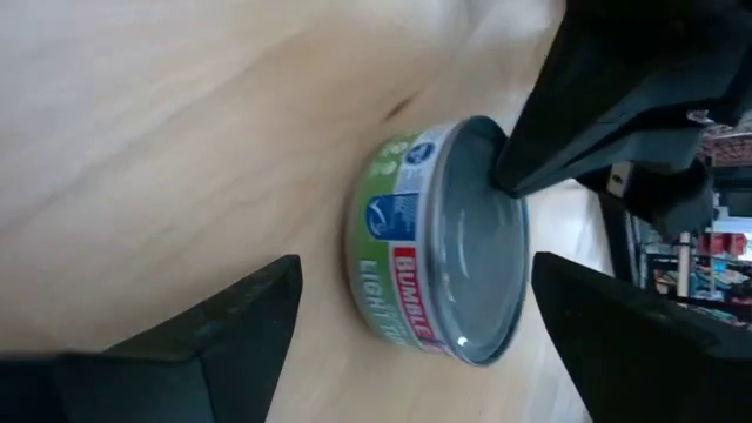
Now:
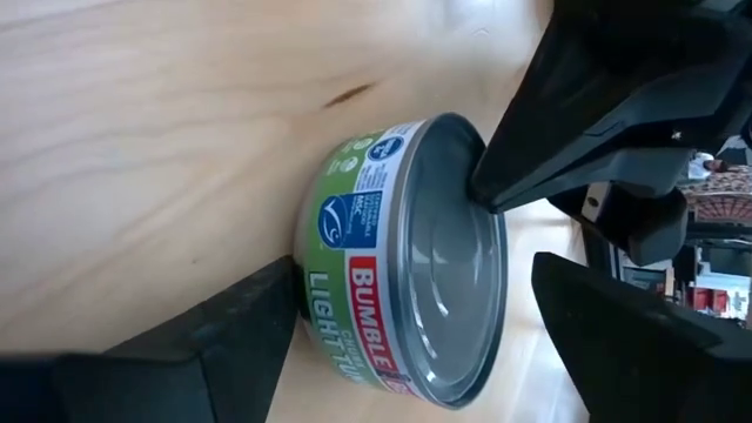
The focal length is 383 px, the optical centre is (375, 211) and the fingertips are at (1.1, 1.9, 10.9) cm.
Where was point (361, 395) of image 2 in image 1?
[404, 356]
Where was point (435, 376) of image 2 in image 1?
[466, 340]
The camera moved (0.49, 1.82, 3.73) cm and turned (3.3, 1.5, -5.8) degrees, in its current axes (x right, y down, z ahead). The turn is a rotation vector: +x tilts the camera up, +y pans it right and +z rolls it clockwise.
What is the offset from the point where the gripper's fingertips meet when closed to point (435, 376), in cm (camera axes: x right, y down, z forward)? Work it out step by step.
Match in image 1: (466, 340)
Lens distortion: small
Corrected for the turn = (466, 340) rotated by (-3.3, -1.5, 5.8) degrees = (443, 373)
Parallax in x = 443 - 435 = 8 px, too small to triangulate
Estimated depth ≈ 10.3 cm
Right of the camera = (x - centre x) * depth / focal length = (435 - 375) * 10.3 / 383 = 1.6 cm
Down from the camera = (y - centre y) * depth / focal length = (376 - 211) * 10.3 / 383 = 4.4 cm
Offset = (right, down, depth) - fingertips = (1.6, 4.4, 10.3) - (1.1, 1.9, 10.9) = (0.5, 2.5, -0.6) cm
Between the fingers? no
